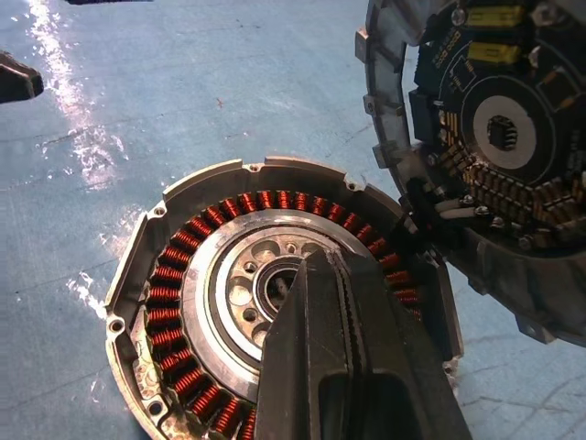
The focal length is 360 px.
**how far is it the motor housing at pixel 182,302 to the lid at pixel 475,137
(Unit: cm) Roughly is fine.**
roughly 9 centimeters

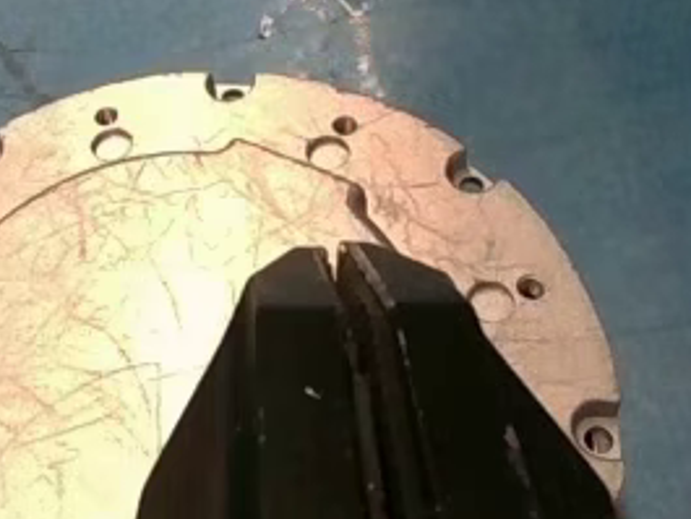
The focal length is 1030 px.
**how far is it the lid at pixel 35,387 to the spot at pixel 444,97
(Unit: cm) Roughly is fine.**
roughly 10 centimeters

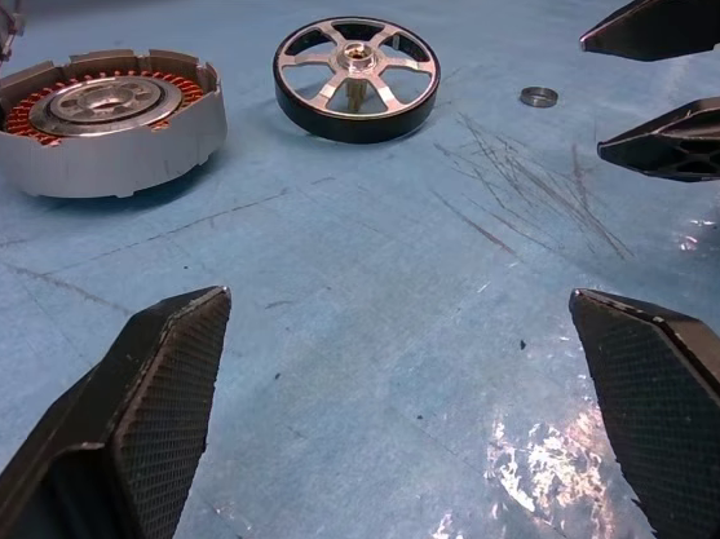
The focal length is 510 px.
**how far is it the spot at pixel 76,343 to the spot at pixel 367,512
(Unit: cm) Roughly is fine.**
roughly 10 centimeters

